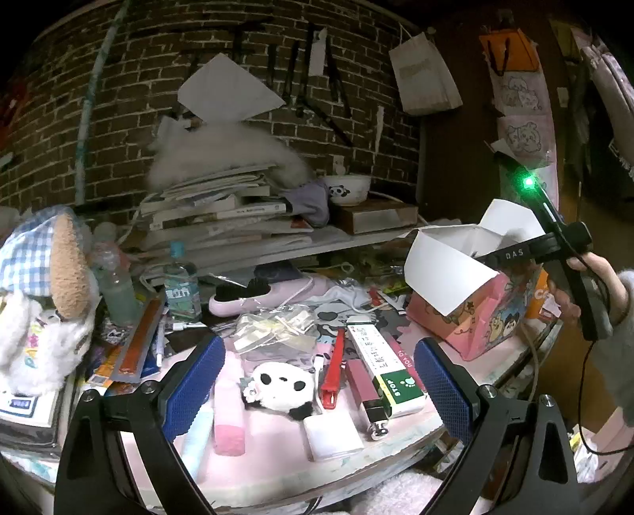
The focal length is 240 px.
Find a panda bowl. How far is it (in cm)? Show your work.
Location: (349, 190)
Edge pixels: (329, 191), (369, 190)
Size in the image = √((369 - 329)² + (191 - 190)²) = 40 px
True size ≈ 8.1 cm
Distance from the camera = focal length × true size / size in the image = 240 × 8.1 / 40 = 48.6 cm
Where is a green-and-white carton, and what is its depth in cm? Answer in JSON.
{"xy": [384, 365], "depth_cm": 22.7}
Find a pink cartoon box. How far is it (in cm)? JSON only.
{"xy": [480, 321], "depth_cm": 24.7}
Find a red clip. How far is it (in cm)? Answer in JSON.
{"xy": [332, 376], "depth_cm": 22.2}
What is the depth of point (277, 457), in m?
0.15
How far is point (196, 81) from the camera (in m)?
0.47
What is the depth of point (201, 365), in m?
0.09
